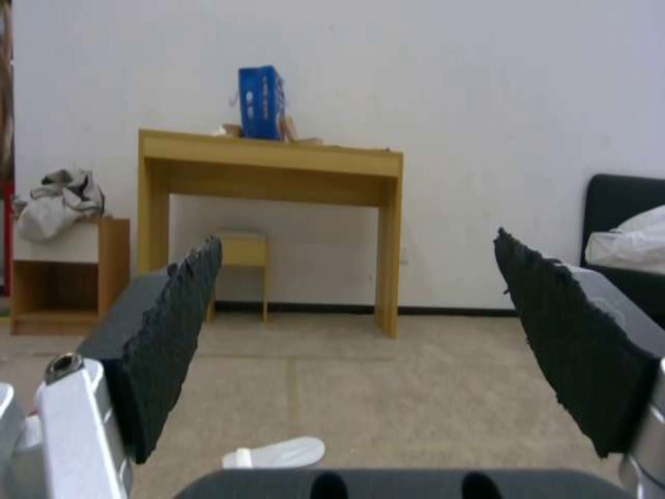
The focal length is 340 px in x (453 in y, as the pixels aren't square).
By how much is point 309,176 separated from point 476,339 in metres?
1.253

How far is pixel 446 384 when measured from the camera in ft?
4.620

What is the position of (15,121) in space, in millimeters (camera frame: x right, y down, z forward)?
(-1934, -588, 2055)

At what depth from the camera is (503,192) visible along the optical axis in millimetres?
2438

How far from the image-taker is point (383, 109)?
2317mm

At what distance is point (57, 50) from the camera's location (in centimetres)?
206.7

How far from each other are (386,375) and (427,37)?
179.2 cm

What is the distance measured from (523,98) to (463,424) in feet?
6.668

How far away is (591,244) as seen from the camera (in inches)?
97.84

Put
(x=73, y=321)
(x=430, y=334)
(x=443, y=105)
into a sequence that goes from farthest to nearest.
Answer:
(x=443, y=105), (x=430, y=334), (x=73, y=321)

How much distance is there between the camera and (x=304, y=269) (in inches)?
90.54

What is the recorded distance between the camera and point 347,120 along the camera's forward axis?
7.518ft

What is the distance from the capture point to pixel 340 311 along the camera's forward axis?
2.333 metres

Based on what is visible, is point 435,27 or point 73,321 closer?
point 73,321

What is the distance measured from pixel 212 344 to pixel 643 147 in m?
3.198

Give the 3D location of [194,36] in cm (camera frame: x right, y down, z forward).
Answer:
(-88.7, -103.1, 215.6)

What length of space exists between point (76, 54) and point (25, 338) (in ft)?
4.337

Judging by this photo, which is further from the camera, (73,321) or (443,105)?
(443,105)

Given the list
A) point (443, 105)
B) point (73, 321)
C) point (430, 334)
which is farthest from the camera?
point (443, 105)

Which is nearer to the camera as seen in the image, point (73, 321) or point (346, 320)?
point (73, 321)

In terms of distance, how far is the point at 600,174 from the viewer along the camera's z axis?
2.512m

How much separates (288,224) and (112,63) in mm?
1327

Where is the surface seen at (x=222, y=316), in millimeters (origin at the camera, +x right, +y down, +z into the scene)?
(-695, 309, 2106)
